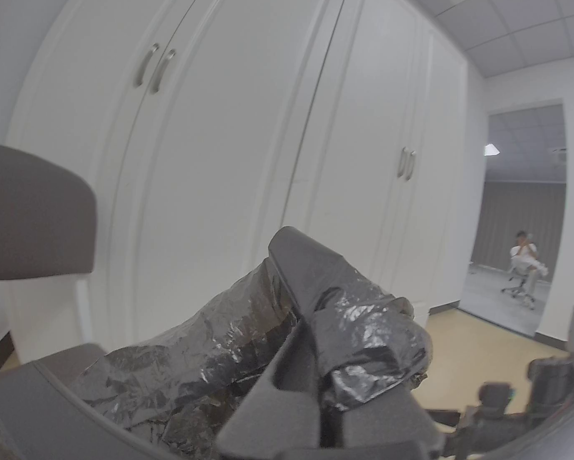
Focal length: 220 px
Q1. From where this photo was taken, how far away is the spot at [451, 208] in meters?
A1. 0.788 metres

Q2. Estimate how far from the lens the spot at [159, 288] is. (Unit: meters)
A2. 0.496 metres

Q3. Guess how far the spot at [369, 216] is from the lens. (Unit: meters)
A3. 0.647 metres

